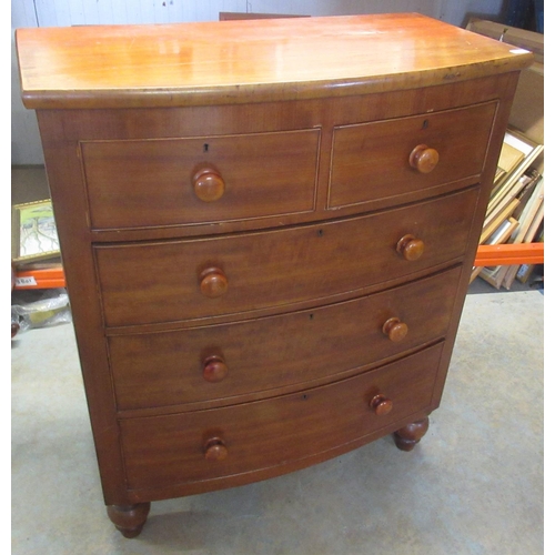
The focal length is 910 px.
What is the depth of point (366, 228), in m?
2.000
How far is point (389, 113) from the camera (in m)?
1.867
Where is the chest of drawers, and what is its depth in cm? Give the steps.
Position in the image: (261, 232)
Endpoints: (119, 525), (367, 19)
Apparent size = √((367 − 119)² + (525 − 19)²) = 564 px
True size ≈ 121.3 cm
Depth = focal length × true size / apparent size = 910 × 121.3 / 564 = 195.7 cm
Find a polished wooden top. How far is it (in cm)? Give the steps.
Position in the image: (251, 62)
Endpoints: (20, 71), (526, 53)
Apparent size = √((526 − 20)² + (71 − 53)²) = 506 px
True size ≈ 105.1 cm
Depth = focal length × true size / apparent size = 910 × 105.1 / 506 = 189.0 cm
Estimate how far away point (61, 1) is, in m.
3.101
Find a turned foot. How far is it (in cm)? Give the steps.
Position in the image: (129, 517)
Endpoints: (108, 515), (145, 517)
Apparent size = √((145 − 108)² + (517 − 515)²) = 37 px
True size ≈ 9.3 cm
Depth = focal length × true size / apparent size = 910 × 9.3 / 37 = 228.7 cm
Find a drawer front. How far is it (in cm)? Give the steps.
Position in the image: (274, 262)
Endpoints: (101, 292), (467, 229)
Apparent size = √((467 − 101)² + (292 − 229)²) = 371 px
True size ≈ 79.8 cm
Depth = focal length × true size / apparent size = 910 × 79.8 / 371 = 195.7 cm
